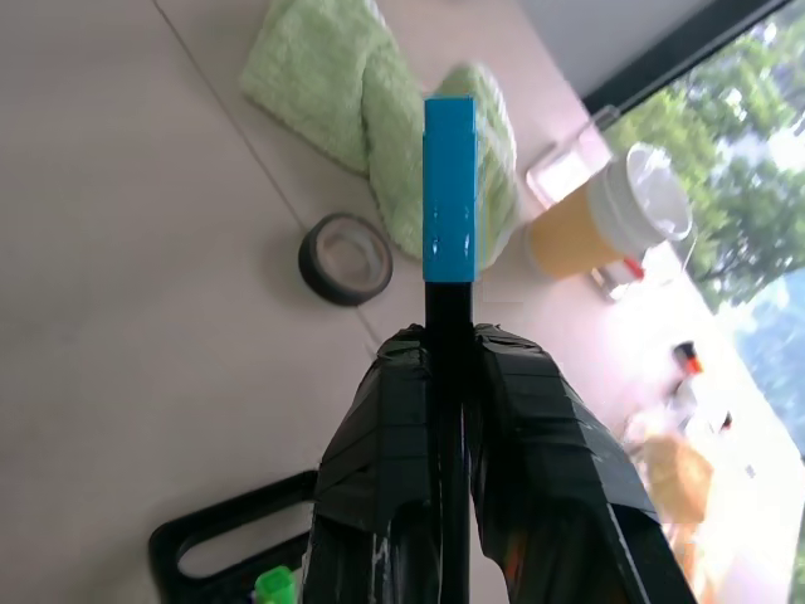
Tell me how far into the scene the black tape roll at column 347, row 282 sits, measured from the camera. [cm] 27.1
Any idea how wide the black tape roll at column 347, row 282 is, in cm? 5.0
